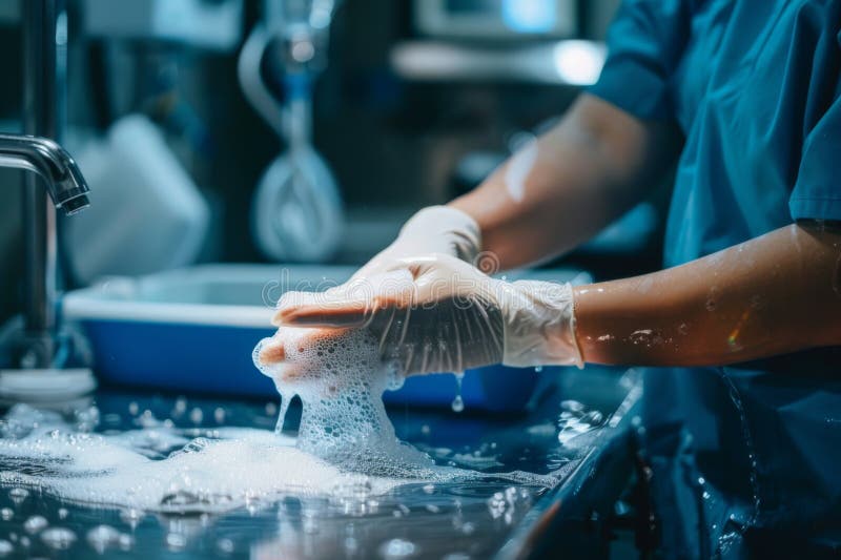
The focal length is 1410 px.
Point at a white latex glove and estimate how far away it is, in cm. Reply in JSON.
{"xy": [444, 317], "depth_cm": 104.7}
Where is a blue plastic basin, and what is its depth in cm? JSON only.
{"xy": [230, 328], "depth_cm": 121.7}
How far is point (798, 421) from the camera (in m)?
1.079
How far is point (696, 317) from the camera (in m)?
1.030
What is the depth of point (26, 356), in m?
1.250
